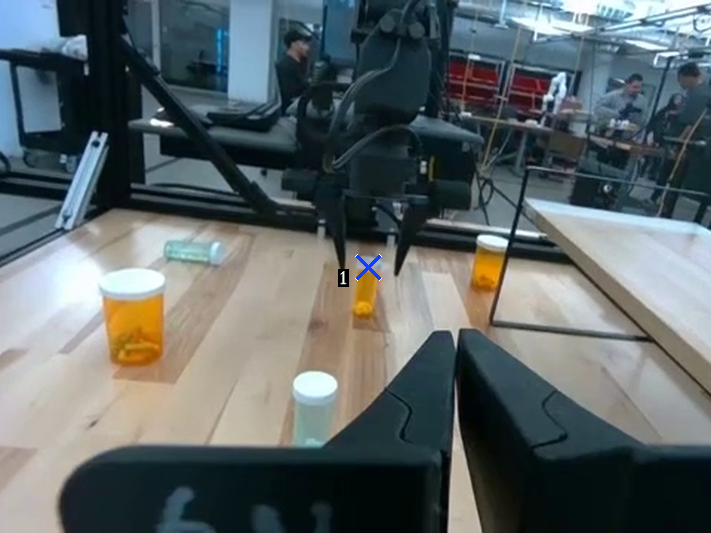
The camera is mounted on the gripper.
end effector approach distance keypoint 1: 38 cm
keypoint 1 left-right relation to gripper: left
